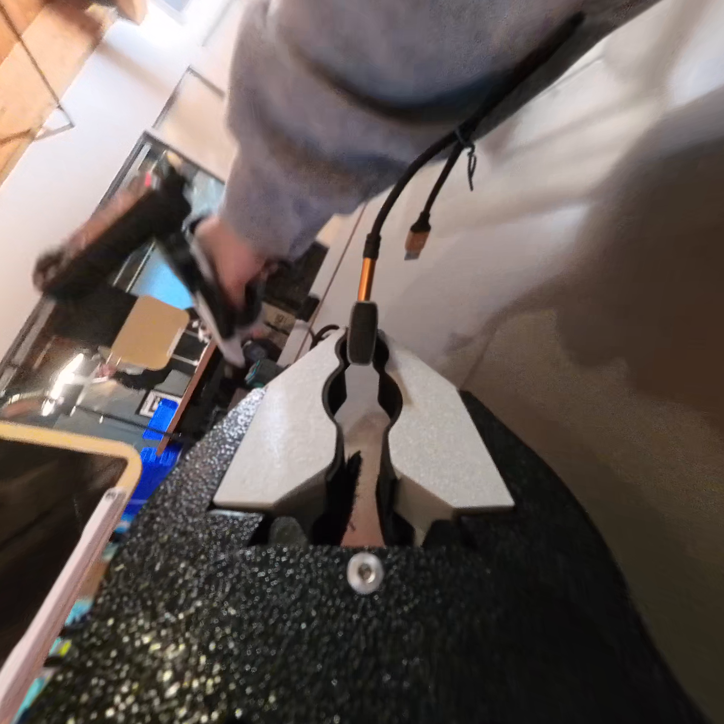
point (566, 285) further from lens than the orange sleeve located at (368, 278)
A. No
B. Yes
B.
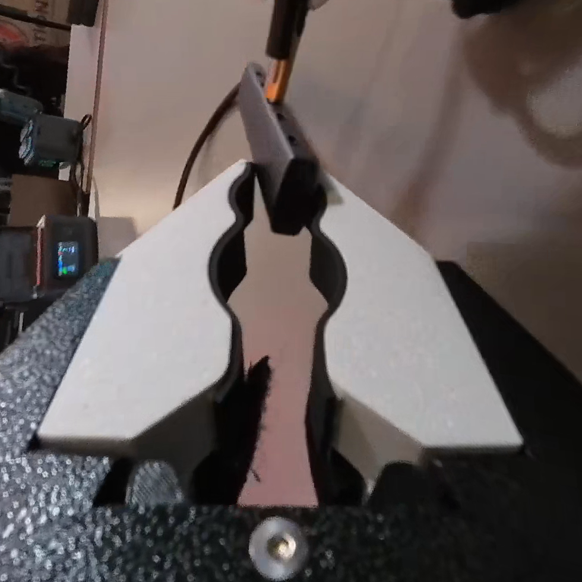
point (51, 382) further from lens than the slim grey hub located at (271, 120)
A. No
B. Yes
A.
